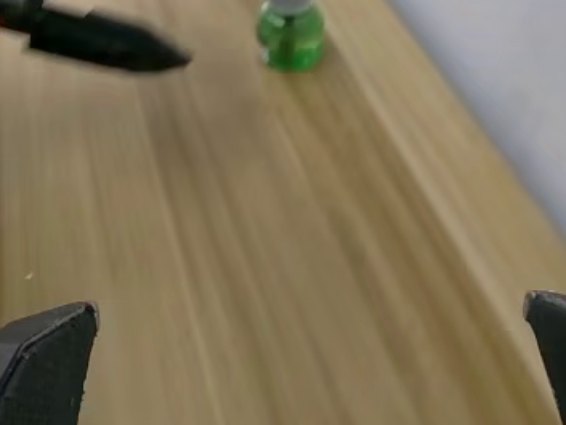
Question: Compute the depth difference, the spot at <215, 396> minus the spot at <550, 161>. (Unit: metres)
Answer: -0.113

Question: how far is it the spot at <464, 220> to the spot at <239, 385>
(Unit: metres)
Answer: 0.149

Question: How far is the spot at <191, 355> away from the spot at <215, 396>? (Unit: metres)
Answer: 0.023

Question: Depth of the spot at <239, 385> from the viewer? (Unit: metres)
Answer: 0.273

